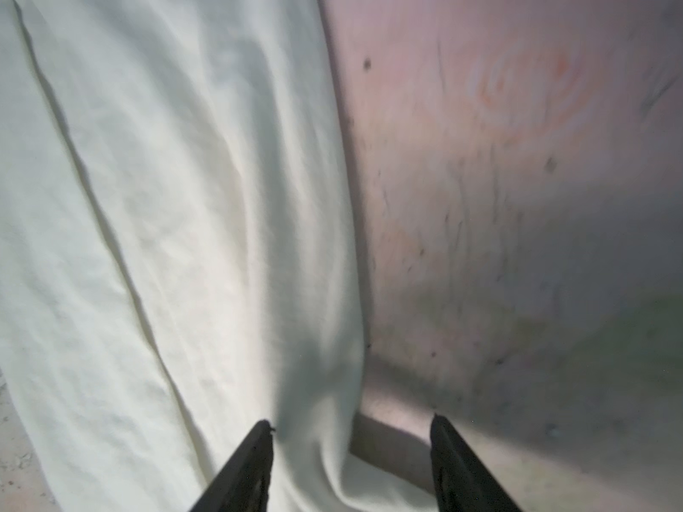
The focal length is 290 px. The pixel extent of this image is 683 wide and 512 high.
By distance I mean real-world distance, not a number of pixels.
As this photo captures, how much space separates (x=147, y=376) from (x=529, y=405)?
0.176 meters

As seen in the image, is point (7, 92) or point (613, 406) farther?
point (7, 92)

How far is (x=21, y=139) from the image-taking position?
0.167 meters

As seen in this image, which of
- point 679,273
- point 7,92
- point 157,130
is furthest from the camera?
point 7,92

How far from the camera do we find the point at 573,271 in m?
0.094

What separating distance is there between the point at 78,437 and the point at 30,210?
126 mm

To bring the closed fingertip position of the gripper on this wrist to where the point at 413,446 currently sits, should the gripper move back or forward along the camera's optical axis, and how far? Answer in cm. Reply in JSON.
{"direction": "forward", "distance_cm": 1.9}

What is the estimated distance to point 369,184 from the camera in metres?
0.110

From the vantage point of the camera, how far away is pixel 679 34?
3.29 inches

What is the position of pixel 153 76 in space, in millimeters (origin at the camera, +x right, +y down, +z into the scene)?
(-85, -76, 135)

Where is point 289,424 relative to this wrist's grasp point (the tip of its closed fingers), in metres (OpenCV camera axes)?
(-0.020, 0.005, 0.012)

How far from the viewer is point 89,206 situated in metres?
0.154

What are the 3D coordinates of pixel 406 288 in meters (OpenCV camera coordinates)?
(0.025, 0.012, 0.109)

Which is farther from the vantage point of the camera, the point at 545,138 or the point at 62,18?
the point at 62,18

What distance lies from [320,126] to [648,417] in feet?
0.466

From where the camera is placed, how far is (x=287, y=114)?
0.346ft

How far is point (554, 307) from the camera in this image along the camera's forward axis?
96 millimetres

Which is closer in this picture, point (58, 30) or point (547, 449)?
point (547, 449)

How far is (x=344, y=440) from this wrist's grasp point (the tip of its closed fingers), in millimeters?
20

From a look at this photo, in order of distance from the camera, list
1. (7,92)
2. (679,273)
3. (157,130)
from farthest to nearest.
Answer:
1. (7,92)
2. (157,130)
3. (679,273)

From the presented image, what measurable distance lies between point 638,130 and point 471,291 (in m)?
0.067

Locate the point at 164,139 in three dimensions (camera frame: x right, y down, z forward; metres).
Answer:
(-0.081, -0.050, 0.136)

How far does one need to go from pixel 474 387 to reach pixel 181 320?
0.132 metres

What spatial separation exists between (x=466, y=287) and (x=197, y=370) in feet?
0.420

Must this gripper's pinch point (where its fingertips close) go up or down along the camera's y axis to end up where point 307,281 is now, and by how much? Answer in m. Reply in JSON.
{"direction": "up", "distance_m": 0.045}

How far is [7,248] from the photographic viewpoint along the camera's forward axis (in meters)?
0.177

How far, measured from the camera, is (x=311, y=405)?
0.350 ft
